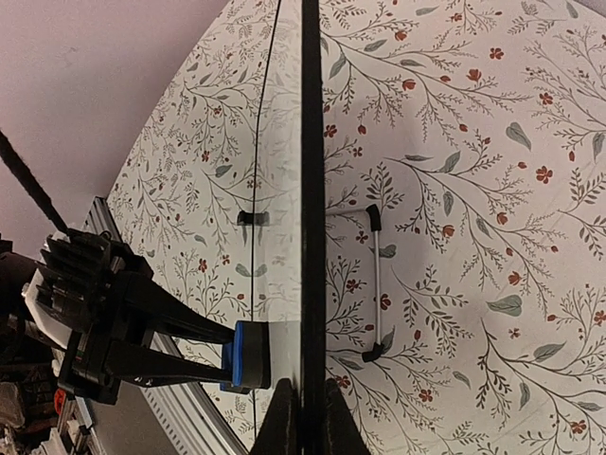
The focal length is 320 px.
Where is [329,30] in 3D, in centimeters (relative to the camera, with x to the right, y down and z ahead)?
(3.3, -26.5, 38.5)

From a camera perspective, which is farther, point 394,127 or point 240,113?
point 240,113

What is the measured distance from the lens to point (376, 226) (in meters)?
0.317

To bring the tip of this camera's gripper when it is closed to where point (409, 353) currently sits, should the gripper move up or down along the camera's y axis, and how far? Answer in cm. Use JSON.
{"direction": "down", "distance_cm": 6.9}

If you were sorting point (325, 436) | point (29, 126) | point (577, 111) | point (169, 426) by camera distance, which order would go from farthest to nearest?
point (29, 126), point (169, 426), point (577, 111), point (325, 436)

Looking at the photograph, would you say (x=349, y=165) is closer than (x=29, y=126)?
Yes

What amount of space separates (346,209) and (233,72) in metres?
0.305

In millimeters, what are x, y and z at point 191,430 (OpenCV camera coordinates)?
(-174, 315, 408)

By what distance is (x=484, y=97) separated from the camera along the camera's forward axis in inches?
10.87

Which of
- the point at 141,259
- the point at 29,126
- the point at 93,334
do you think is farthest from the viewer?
the point at 29,126

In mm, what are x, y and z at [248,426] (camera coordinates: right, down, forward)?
(-73, 259, 360)

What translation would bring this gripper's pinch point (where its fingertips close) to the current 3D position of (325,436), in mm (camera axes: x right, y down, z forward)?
(4, -3, -28)

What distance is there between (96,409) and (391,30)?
0.943 meters

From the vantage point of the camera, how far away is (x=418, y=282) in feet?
0.950

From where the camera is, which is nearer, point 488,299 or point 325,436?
point 325,436

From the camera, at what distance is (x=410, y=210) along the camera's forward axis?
0.304 meters

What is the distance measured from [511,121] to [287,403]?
1.030 ft

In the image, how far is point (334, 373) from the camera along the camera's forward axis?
0.317 metres

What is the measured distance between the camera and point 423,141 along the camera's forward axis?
0.305m

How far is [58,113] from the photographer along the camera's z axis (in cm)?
49.3

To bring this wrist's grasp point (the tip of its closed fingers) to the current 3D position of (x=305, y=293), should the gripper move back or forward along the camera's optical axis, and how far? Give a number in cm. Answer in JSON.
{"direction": "back", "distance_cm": 1.9}

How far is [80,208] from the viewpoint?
2.179 ft

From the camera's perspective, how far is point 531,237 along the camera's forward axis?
241mm

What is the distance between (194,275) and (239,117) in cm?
23.6

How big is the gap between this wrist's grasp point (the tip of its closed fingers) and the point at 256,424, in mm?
333

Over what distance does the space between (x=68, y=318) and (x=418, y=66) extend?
0.374 m
